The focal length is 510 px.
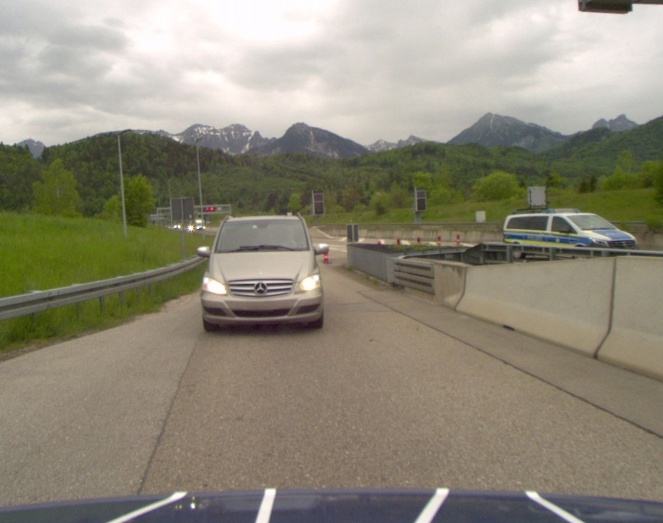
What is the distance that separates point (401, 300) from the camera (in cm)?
1216

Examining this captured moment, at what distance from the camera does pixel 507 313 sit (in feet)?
26.6

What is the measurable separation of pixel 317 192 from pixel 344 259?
41.9 metres

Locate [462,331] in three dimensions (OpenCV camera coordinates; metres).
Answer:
(1.96, 1.08, 8.36)

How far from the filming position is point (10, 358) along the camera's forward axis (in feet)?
22.1

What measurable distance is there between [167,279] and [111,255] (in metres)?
4.82

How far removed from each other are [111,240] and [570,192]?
68.3 metres

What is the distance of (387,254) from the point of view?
15.8 m

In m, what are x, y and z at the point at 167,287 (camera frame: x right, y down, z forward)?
(-4.89, 0.76, 14.50)

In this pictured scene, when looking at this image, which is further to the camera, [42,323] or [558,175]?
[558,175]

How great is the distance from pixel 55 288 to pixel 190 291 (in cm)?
421

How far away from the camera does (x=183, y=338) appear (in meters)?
8.07

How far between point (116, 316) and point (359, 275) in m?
9.90

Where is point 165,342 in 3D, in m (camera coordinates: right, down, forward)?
(-2.68, 1.26, 7.85)

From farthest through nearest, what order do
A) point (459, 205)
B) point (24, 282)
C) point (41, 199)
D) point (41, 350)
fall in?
point (459, 205), point (41, 199), point (24, 282), point (41, 350)

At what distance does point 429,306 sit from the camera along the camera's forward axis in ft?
36.5

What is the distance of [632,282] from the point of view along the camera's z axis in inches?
229

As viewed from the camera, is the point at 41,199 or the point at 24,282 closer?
the point at 24,282

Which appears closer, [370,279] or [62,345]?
[62,345]

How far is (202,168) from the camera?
49286 millimetres

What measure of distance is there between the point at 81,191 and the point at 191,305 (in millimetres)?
53745

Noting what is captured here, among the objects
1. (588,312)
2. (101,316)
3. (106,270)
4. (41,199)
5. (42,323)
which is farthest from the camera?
(41,199)

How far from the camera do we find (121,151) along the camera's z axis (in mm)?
25541
